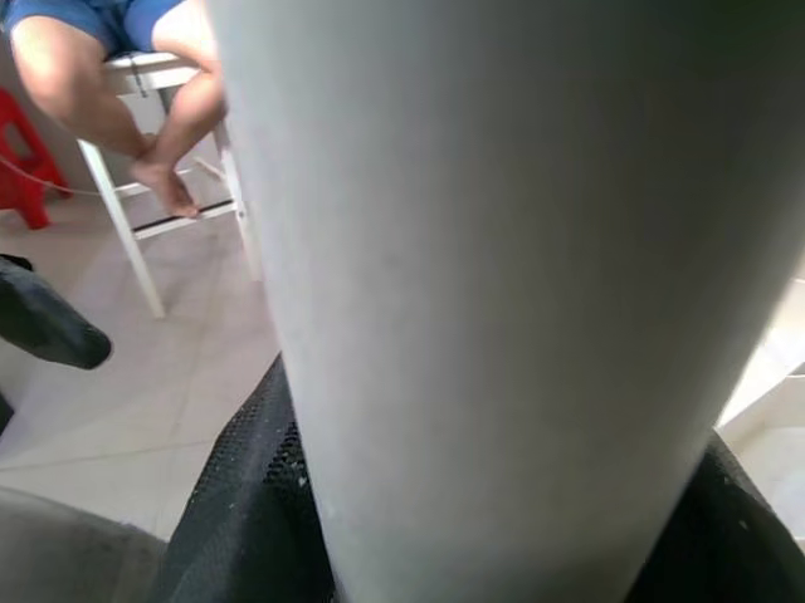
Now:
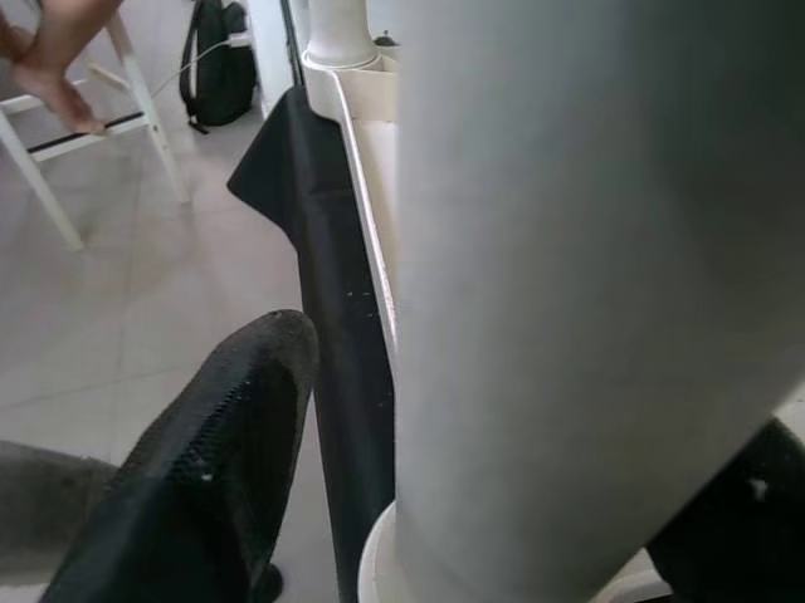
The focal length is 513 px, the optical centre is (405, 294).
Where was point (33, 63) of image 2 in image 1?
[150, 158]
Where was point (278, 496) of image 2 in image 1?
on the gripper
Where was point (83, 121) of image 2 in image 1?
[182, 206]
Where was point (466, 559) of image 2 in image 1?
out of view
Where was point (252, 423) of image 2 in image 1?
on the gripper
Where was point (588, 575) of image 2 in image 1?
on the gripper
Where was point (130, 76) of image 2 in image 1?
[225, 167]
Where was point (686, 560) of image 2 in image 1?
on the gripper
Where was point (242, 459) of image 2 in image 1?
on the gripper
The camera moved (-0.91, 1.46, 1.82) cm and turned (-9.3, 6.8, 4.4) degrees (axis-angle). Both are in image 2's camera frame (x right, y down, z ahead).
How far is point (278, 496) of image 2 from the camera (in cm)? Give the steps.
Same point in image 1: it moves with the camera, so can't triangulate
Depth ≈ 7.2 cm
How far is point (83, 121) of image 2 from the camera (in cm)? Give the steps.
Same point in image 1: (182, 206)
Lens distortion: small
Without the rotation = (182, 206) rotated by (9.3, -6.8, -4.4) degrees = (84, 130)
Parallax in y = 130 − 121 = 9 px, too small to triangulate
Depth ≈ 104.4 cm
